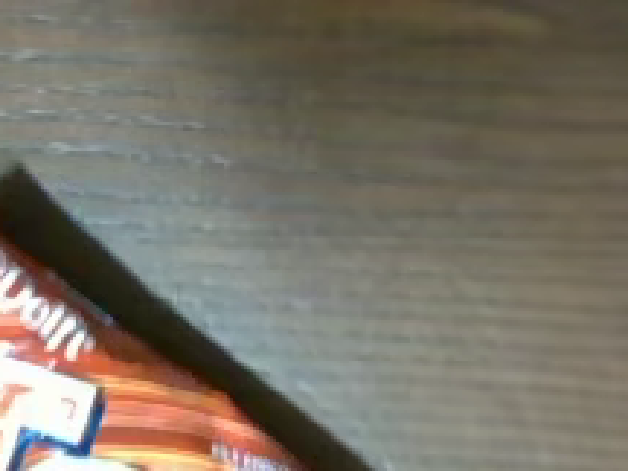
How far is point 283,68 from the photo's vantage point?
0.167m

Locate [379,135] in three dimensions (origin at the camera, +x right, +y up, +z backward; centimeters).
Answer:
(1.0, 1.7, -17.0)

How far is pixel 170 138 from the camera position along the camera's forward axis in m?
0.166

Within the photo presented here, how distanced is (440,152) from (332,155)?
0.060 feet

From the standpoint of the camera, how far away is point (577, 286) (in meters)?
0.177

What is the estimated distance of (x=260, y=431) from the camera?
0.550 ft

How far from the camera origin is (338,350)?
17.5cm

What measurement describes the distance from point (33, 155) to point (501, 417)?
3.82 inches

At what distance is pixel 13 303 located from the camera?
0.156 m

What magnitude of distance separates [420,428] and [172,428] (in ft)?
0.154

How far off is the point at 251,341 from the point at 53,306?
0.122 ft

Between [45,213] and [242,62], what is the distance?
4.4 centimetres

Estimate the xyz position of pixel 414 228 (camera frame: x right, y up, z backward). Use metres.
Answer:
(0.017, 0.001, -0.173)

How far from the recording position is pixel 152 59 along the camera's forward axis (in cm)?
16.4

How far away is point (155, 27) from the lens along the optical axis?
16.4 centimetres

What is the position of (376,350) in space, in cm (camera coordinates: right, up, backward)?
(1.1, -2.1, -17.5)

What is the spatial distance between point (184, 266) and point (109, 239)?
0.047 feet

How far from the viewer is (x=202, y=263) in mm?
170
